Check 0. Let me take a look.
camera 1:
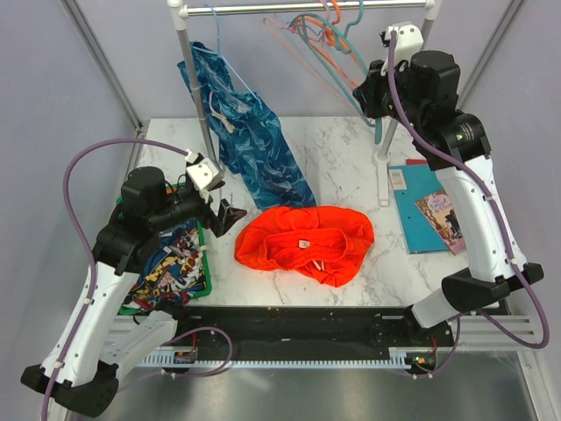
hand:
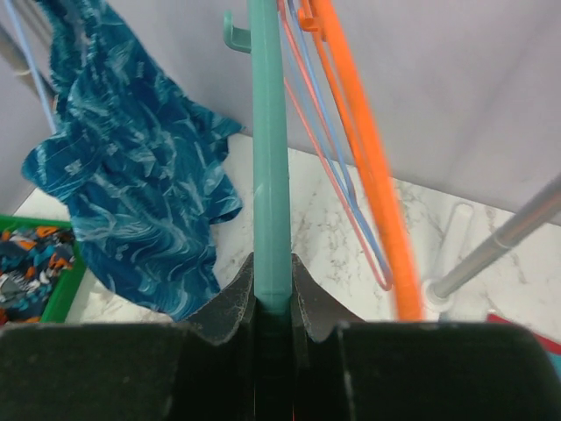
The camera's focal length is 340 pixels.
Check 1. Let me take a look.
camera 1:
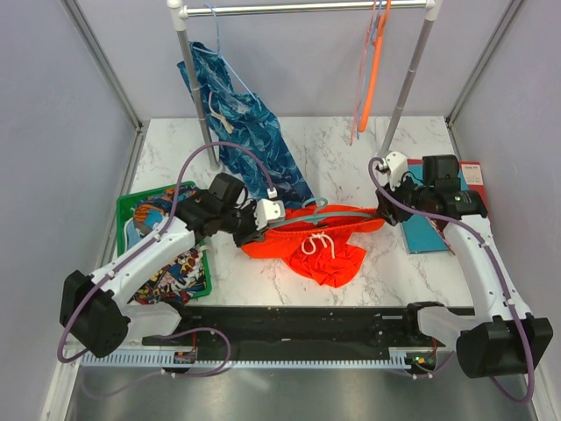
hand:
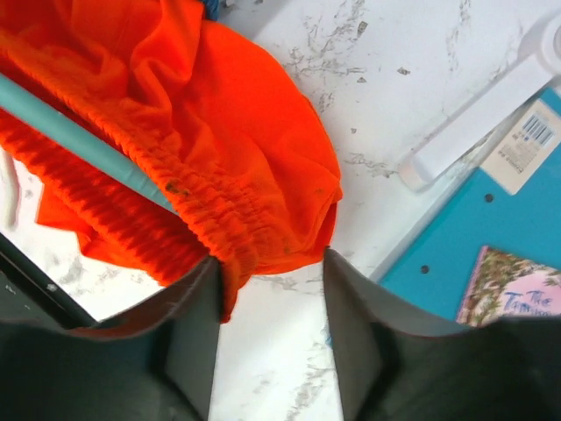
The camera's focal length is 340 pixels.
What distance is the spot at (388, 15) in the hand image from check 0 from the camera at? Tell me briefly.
Roughly 43.5 centimetres from the viewpoint.

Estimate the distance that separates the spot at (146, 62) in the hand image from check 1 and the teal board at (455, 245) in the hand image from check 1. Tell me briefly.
Somewhere around 30.0 centimetres.

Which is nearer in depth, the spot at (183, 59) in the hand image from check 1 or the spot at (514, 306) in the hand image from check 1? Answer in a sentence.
The spot at (183, 59) in the hand image from check 1 is nearer.

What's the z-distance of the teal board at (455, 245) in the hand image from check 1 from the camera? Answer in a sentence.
It's 31.1 centimetres away.

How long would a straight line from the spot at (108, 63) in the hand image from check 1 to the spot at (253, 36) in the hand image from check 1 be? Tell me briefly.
Somewhere around 14.2 centimetres.

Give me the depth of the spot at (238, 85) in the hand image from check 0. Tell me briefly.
66.0 centimetres.

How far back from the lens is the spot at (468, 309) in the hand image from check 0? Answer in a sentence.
I'd estimate 56.1 centimetres.

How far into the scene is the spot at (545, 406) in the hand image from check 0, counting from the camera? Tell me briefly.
Looks like 3.1 centimetres.

